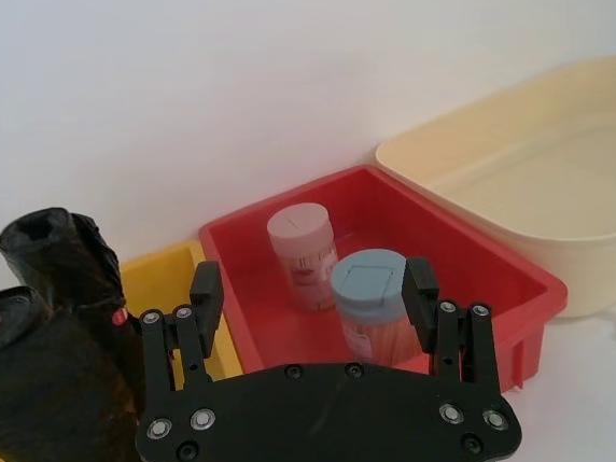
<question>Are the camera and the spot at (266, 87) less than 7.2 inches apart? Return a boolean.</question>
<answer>false</answer>
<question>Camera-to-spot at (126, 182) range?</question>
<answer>13.8 inches</answer>
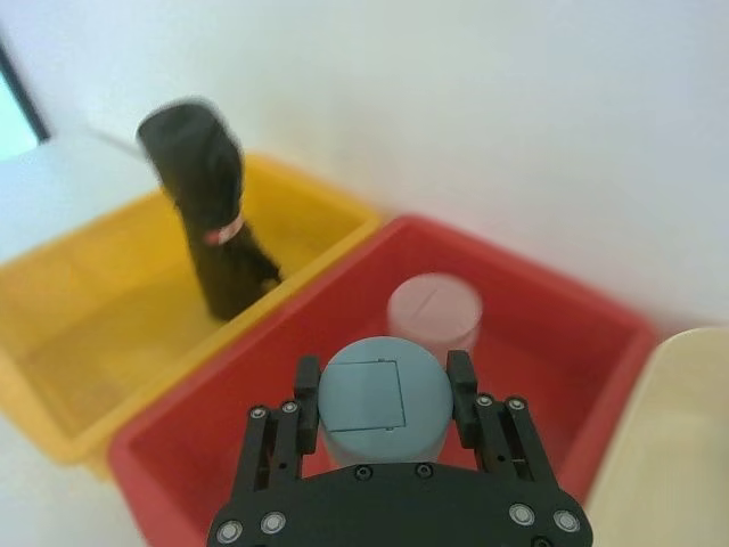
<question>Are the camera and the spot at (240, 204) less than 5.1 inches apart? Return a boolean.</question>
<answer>false</answer>
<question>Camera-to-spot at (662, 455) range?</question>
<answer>10.2 inches</answer>
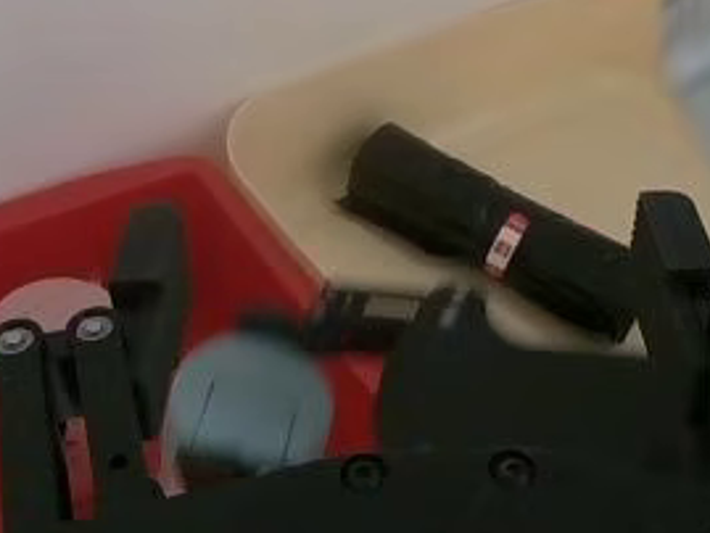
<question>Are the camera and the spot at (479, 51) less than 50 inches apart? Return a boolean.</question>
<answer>true</answer>
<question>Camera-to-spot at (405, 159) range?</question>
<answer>21.4 inches</answer>
